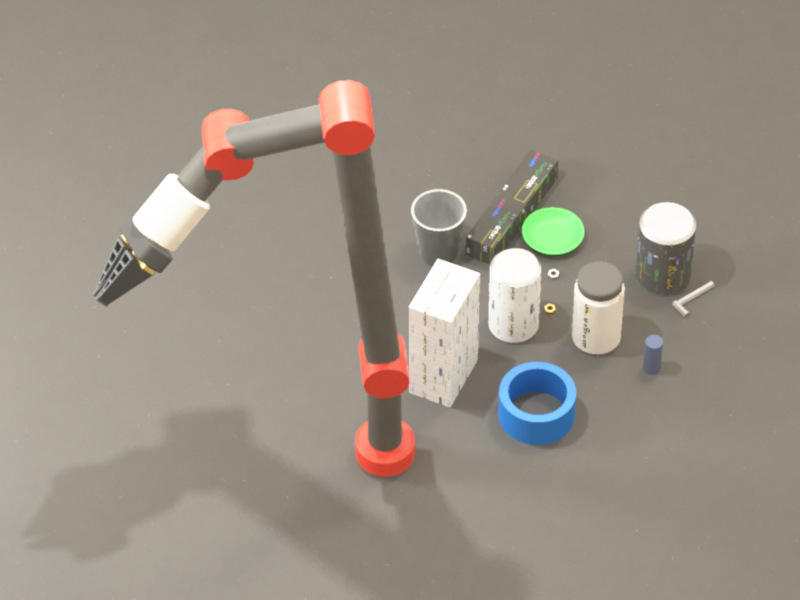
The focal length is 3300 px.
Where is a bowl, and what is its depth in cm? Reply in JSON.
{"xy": [553, 230], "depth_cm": 446.5}
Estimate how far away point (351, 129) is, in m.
3.705
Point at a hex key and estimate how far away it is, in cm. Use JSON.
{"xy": [690, 297], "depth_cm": 438.5}
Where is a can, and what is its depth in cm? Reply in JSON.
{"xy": [514, 295], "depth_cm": 426.4}
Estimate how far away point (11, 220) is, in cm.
448.5
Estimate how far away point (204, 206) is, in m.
3.895
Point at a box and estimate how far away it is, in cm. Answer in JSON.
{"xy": [443, 332], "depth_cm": 416.3}
